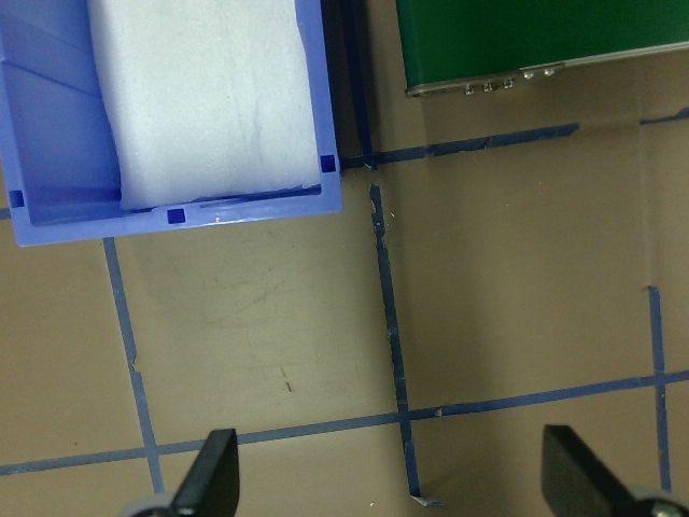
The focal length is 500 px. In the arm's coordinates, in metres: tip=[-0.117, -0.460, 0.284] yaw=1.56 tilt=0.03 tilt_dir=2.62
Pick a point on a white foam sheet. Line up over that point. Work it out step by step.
White foam sheet: at (205, 80)
Where the gripper would land: (359, 294)
Gap right in the picture ≈ -0.119 m
Gap up in the picture ≈ 0.181 m
Picture right, in the arm's axes = (cos(yaw), sin(yaw)) = (cos(1.56), sin(1.56)) = (0.011, 1.000)
Picture up, in the arm's axes = (-sin(yaw), cos(yaw)) = (-1.000, 0.011)
Move = gap right × picture right + gap up × picture up = -0.119 × (0.011, 1.000) + 0.181 × (-1.000, 0.011) = (-0.182, -0.117) m
Target = tip + move = (-0.117, -0.460) + (-0.182, -0.117) = (-0.299, -0.577) m
Distance to move = √((-0.182)² + (-0.117)²) = 0.216 m
Lined up already (within 0.02 m)? 0.216 ≥ 0.02, so no
